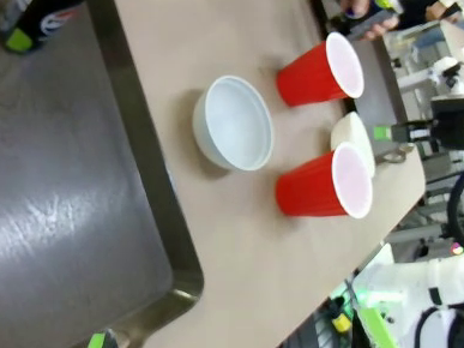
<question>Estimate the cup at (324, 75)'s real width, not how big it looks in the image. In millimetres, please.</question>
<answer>81</answer>
